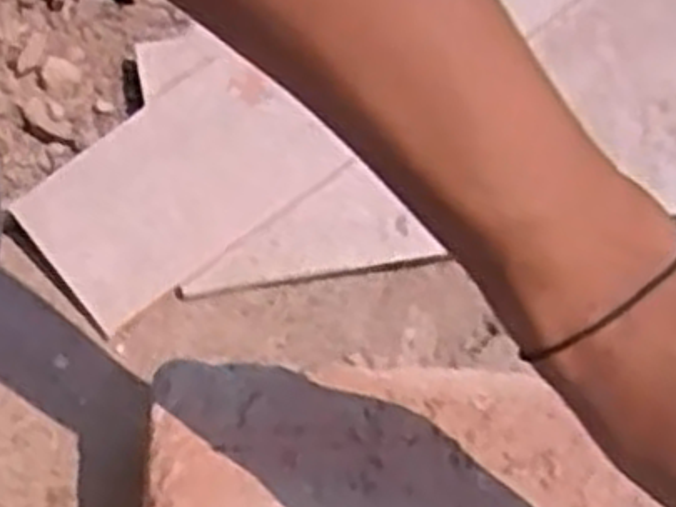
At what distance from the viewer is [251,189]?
706 millimetres

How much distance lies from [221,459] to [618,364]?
0.227 meters

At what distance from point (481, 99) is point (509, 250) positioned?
0.042 meters

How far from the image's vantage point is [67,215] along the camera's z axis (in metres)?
0.678

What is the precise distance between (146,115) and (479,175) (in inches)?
16.41

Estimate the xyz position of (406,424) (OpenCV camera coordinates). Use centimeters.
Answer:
(3.0, 8.0, 54.6)

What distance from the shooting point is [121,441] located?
0.619 m

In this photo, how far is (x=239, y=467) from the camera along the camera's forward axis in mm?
517

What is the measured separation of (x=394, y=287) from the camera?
0.721 metres

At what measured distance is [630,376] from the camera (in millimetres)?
340

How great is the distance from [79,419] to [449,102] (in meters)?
0.373

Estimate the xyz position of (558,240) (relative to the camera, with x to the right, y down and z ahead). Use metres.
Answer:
(0.057, -0.003, 0.331)

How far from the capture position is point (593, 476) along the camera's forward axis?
546mm

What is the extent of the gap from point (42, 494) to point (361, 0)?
383mm

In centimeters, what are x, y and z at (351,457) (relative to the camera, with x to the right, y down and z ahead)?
(0.5, 9.3, 53.1)

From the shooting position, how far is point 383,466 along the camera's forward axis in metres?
0.532

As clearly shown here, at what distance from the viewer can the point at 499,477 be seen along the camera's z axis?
541 millimetres

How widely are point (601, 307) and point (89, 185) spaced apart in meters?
0.415
